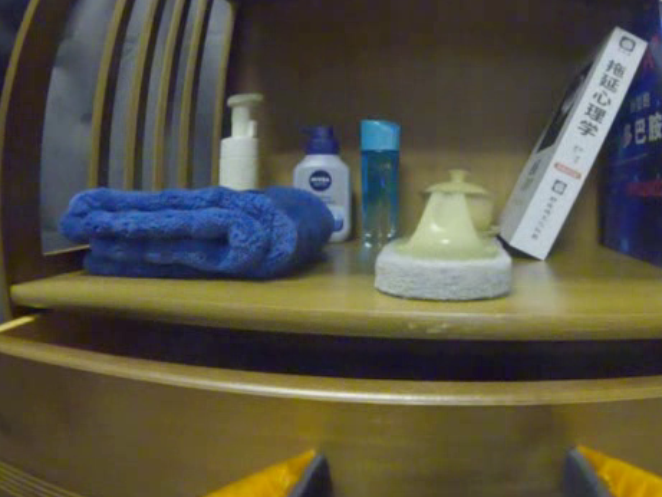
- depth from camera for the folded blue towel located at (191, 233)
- around 0.283m
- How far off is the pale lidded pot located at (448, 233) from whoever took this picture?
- around 0.233m
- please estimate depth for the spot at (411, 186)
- around 0.537m
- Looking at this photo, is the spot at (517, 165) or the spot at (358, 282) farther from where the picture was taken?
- the spot at (517, 165)
